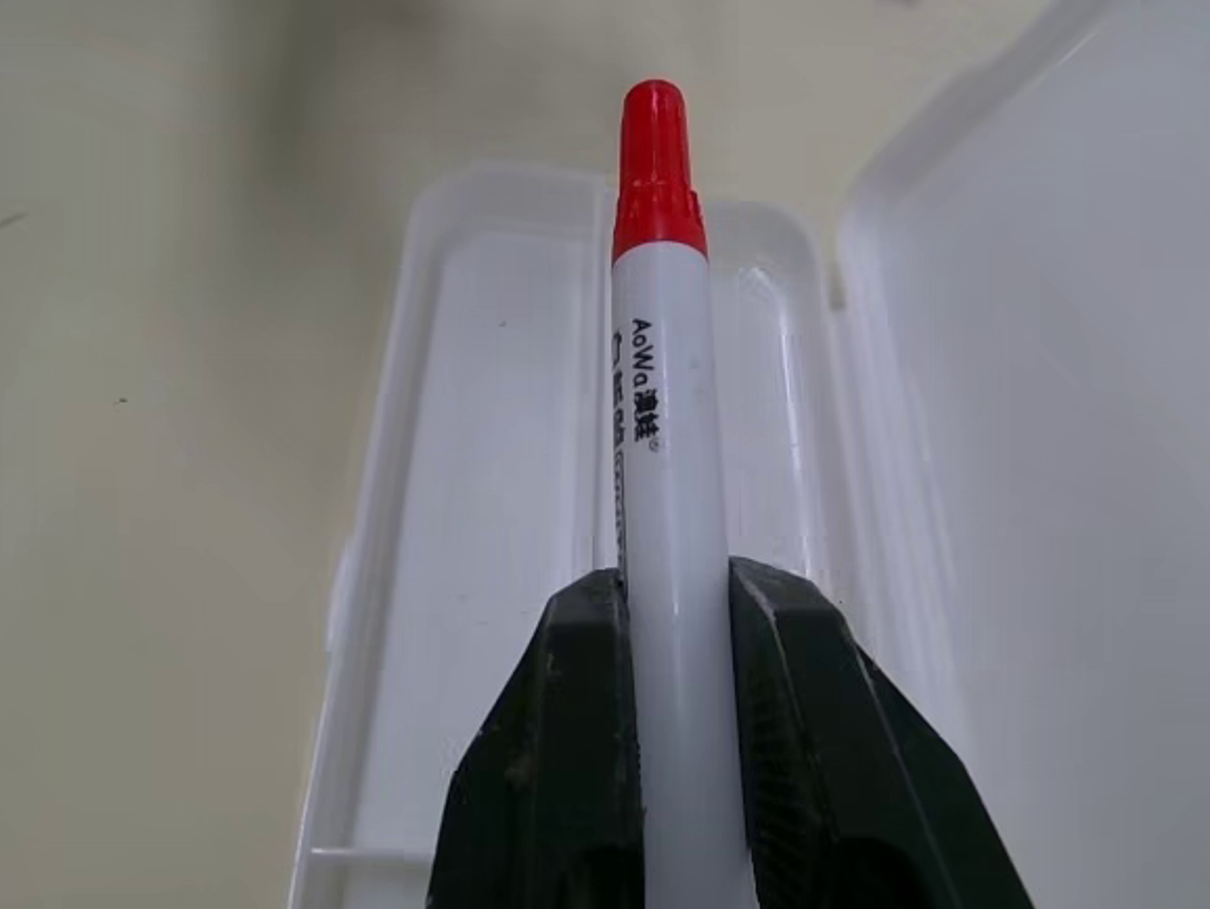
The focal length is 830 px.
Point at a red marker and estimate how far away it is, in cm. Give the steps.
Pixel: (668, 445)
Opposite edges: (620, 548), (724, 541)
Apparent span = sqrt((724 - 620)^2 + (548 - 541)^2) = 104 px
Real span: about 1.2 cm
Distance = focal length * real span / apparent span = 830 * 1.2 / 104 = 9.6 cm
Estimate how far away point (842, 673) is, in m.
0.070
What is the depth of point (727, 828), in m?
0.078
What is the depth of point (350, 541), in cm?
14.9
